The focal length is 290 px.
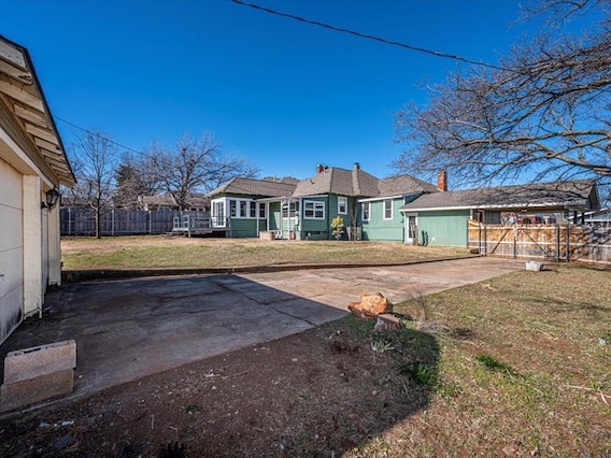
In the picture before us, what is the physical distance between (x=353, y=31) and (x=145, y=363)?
586 cm

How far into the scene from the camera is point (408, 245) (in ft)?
56.9

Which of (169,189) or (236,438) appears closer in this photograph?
(236,438)

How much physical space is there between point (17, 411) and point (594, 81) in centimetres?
757

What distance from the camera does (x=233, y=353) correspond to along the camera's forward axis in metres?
3.10

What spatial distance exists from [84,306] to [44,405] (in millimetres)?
3165

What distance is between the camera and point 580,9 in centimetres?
389

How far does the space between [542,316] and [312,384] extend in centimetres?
397

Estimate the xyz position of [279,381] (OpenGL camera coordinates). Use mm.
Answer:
(-224, -1324, -2555)

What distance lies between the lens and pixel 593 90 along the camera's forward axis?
4.43 m

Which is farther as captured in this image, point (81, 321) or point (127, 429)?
point (81, 321)

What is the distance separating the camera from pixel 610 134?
4.87m

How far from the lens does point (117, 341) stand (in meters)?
3.46

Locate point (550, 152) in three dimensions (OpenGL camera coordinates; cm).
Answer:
(500, 157, -575)

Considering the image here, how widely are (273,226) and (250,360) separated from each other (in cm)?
2008

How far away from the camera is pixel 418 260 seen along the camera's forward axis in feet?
35.0

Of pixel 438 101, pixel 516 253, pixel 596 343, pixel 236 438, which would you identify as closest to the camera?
pixel 236 438

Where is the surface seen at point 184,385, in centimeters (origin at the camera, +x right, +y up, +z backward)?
(-100, -130, -248)

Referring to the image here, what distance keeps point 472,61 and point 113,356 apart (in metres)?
6.93

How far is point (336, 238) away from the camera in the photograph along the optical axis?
69.5ft

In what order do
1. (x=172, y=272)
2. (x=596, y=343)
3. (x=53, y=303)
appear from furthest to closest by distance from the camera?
(x=172, y=272) > (x=53, y=303) > (x=596, y=343)

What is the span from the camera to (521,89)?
478cm
